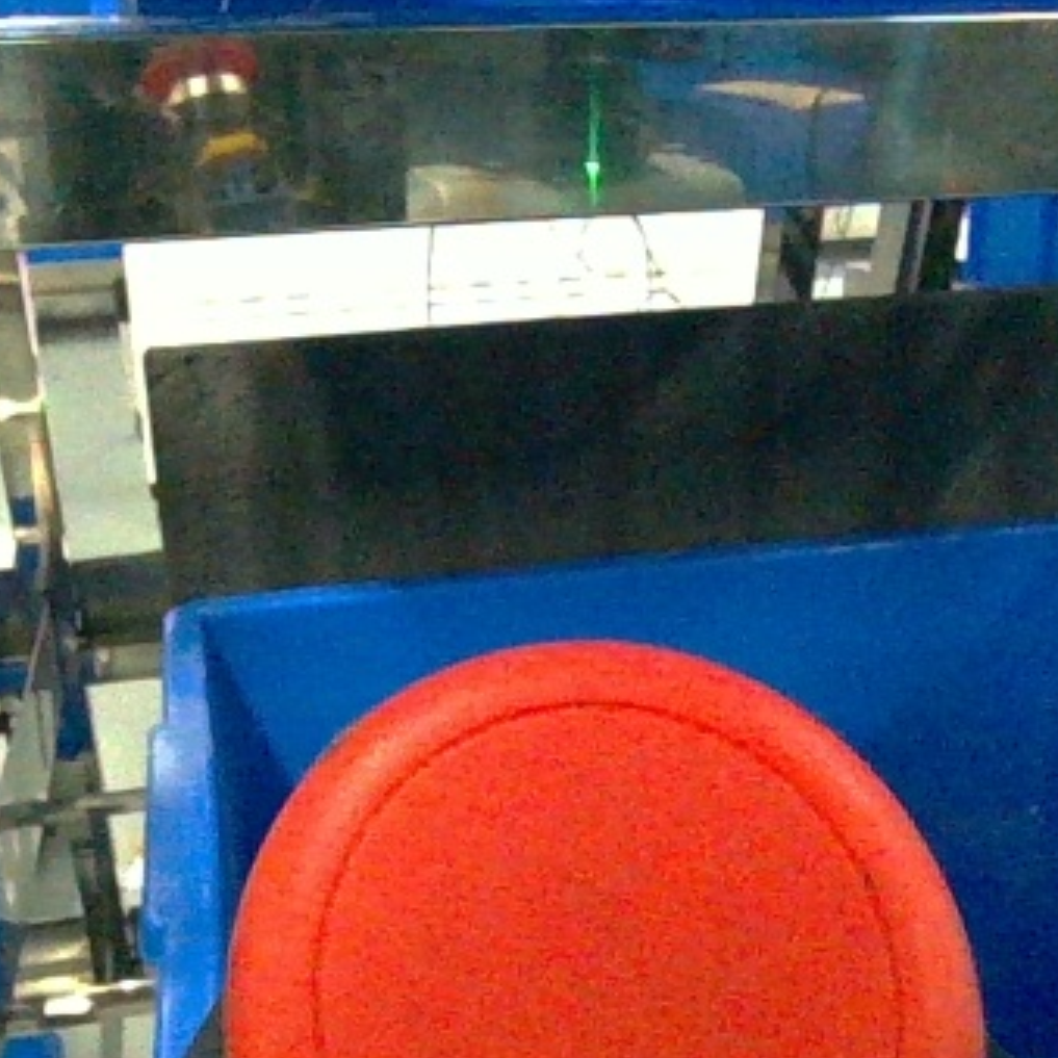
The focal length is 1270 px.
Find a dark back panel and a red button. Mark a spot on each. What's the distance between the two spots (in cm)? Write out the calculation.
Dark back panel: pixel (656, 435), depth ~ 57.9 cm
Red button: pixel (610, 981), depth ~ 6.4 cm
Offset across the image ~ 12.3 cm
Depth offset = 57.9 - 6.4 = 51.5 cm
Distance = sqrt(offset across the image**2 + depth offset**2) = sqrt(12.3**2 + 51.5**2) = 52.9 cm
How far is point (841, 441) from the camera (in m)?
0.599
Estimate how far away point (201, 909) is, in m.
0.347
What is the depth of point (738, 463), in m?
0.591
